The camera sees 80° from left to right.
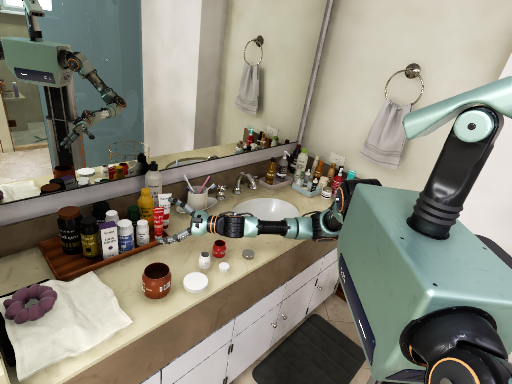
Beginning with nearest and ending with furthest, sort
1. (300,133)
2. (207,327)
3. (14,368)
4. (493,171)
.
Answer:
(14,368) → (207,327) → (493,171) → (300,133)

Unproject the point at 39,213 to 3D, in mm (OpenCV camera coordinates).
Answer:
(-838, 83, 1184)

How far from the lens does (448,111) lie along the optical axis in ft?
1.418

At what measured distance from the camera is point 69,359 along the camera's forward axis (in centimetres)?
85.2

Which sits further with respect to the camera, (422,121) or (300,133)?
(300,133)

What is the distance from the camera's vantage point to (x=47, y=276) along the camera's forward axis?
109.3 cm

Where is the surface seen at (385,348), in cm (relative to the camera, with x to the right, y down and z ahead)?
(19.6, 23.7, 46.4)

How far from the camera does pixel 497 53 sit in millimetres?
1412

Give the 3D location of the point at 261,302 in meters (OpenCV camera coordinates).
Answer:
(0.027, 0.546, 1.513)

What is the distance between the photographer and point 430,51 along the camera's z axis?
159.2cm

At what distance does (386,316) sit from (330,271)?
170.3 centimetres

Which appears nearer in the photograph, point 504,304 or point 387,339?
point 504,304

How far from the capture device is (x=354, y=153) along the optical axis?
79.72 inches

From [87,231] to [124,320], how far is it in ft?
1.186

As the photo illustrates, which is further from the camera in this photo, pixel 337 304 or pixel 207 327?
pixel 337 304

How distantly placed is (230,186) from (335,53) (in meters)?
1.080

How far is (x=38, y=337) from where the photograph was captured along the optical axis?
85.2 centimetres

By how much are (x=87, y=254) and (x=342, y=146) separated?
1622 mm

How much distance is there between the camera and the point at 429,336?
15.25 inches

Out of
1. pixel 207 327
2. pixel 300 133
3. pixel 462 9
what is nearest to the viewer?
pixel 207 327

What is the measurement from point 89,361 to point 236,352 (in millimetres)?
862

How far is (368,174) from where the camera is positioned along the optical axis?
199.2 centimetres

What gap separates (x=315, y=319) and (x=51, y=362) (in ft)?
5.576
